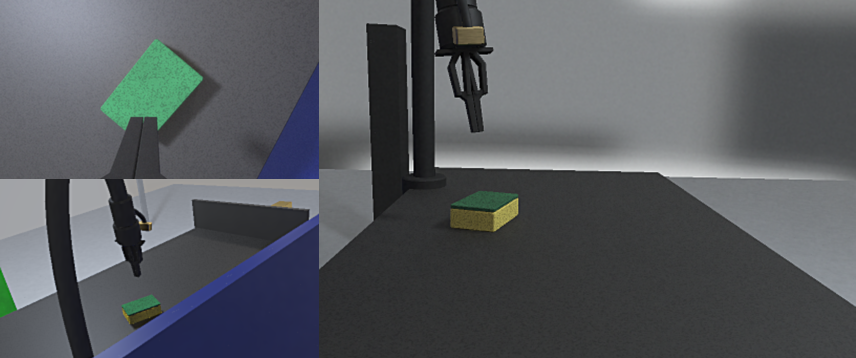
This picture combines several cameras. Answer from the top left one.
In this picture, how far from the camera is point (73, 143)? 30.0 centimeters
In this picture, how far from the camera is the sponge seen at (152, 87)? 23.7 centimeters
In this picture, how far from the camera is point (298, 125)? 75.8 centimeters
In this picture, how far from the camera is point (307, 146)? 67.8 centimeters
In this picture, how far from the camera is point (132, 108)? 24.3 centimeters
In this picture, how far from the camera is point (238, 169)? 27.7 centimeters
